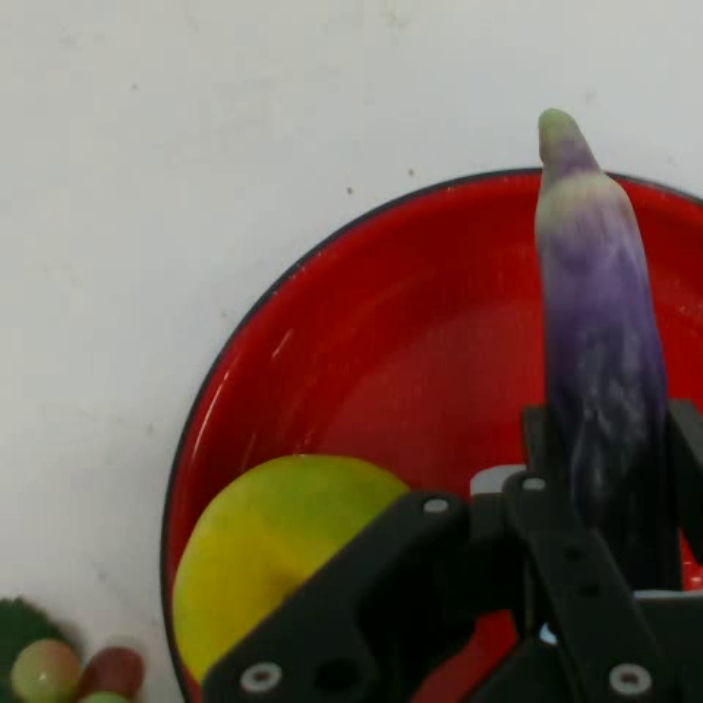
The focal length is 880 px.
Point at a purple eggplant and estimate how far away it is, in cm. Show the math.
Location: (599, 353)
Edges: (547, 353), (661, 345)
Apparent span = √((661 - 547)² + (353 - 345)²) = 114 px
Actual span ≈ 2.4 cm
Distance from the camera = focal length × actual span / apparent span = 880 × 2.4 / 114 = 18.5 cm
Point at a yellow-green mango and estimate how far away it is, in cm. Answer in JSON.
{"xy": [271, 549], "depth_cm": 25.0}
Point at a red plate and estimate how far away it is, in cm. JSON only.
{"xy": [397, 337], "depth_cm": 32.5}
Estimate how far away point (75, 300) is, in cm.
35.6
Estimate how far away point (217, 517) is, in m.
0.256
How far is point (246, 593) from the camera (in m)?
0.247
